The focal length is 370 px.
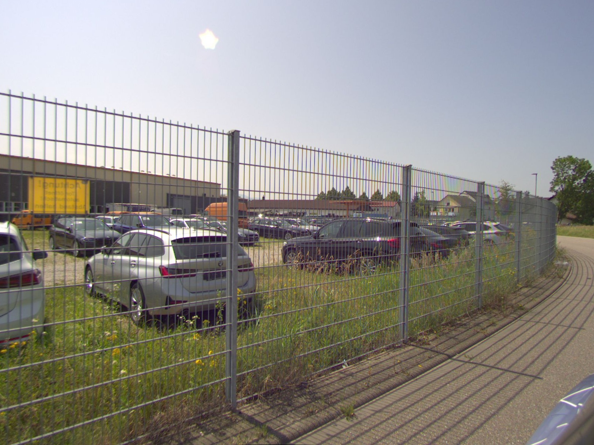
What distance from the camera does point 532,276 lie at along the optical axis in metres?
8.79

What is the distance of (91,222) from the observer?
2110 millimetres

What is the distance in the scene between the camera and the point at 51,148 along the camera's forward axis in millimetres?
1959

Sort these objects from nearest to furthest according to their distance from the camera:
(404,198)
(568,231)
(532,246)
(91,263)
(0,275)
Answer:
(0,275), (404,198), (91,263), (532,246), (568,231)

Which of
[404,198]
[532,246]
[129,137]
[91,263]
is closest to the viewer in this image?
[129,137]

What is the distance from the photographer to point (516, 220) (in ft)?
25.9

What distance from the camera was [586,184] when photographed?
80815 mm

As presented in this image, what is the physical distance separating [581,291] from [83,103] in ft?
32.4

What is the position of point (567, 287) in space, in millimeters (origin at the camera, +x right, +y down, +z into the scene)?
(6096, 1423, 8715)

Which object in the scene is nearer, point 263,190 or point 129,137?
point 129,137

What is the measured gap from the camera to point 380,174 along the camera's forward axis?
4.12m

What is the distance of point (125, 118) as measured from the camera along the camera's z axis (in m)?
2.28

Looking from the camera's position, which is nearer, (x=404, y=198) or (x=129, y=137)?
(x=129, y=137)

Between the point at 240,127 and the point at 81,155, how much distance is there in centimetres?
112

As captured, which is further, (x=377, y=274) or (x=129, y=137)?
(x=377, y=274)

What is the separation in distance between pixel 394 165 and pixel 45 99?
340 centimetres

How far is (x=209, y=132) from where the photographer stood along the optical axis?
2596mm

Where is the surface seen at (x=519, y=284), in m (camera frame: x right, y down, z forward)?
(4.62, 1.25, 7.95)

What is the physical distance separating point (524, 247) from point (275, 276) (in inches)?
240

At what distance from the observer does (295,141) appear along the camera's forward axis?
10.1 ft

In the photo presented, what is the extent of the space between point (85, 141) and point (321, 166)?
78.1 inches

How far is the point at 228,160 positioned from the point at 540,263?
395 inches

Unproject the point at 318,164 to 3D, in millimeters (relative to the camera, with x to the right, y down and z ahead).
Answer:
(195, -513, 3397)
